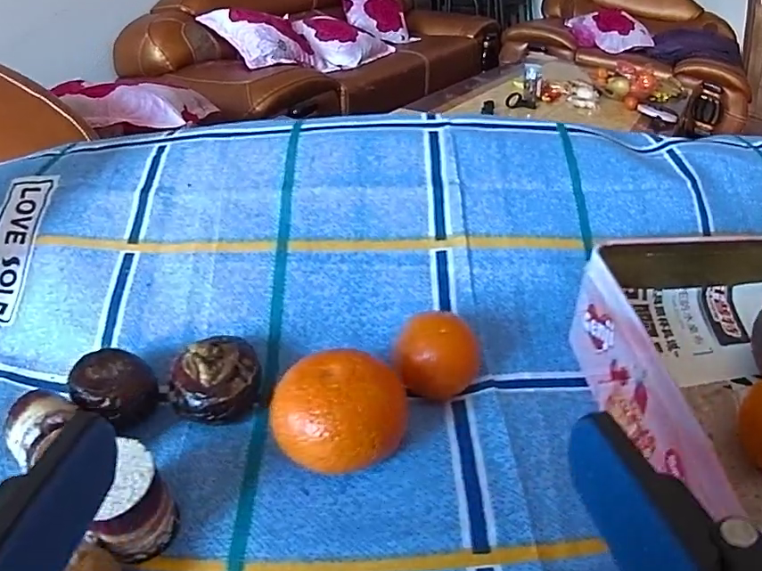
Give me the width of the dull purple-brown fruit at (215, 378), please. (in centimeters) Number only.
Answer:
3.6
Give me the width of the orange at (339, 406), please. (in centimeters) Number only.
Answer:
4.6
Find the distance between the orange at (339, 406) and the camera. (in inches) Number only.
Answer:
6.7
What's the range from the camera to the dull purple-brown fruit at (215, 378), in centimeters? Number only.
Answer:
20.1
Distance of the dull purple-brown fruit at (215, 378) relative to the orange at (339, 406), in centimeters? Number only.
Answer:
5.6
